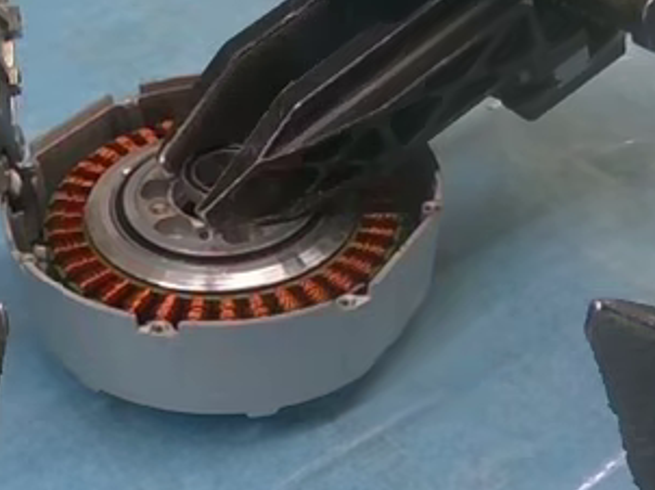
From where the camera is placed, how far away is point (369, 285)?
17.3 centimetres

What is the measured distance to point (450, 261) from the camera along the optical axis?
21.8 centimetres

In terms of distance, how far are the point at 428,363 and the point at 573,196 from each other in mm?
77

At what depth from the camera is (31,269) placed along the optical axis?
162 millimetres

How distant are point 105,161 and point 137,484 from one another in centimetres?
8.0

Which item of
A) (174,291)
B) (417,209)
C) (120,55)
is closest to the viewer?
(174,291)

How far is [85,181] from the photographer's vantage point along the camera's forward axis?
0.200 meters

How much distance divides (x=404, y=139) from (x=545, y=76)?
0.034 metres

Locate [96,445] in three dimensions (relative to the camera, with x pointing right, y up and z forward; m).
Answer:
(-0.046, -0.040, 0.168)

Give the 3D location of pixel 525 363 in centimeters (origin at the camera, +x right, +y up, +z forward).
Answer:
(4.2, -2.5, 19.1)

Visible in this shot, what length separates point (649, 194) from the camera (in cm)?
24.3

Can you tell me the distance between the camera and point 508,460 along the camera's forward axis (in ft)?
0.559

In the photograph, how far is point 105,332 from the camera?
0.519ft

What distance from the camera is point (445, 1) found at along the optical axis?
17.1 cm

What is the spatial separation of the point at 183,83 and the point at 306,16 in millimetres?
42

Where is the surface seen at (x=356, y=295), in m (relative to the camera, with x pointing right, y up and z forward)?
(0.005, -0.009, 0.162)

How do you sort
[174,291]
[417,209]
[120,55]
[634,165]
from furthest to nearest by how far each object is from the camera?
[120,55], [634,165], [417,209], [174,291]

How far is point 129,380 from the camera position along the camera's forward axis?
0.163 metres

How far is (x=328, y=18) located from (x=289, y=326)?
76mm

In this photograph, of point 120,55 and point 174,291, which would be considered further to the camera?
point 120,55

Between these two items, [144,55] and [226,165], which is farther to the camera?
[144,55]

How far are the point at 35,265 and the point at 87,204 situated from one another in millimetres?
25

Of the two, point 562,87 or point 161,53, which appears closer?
point 562,87
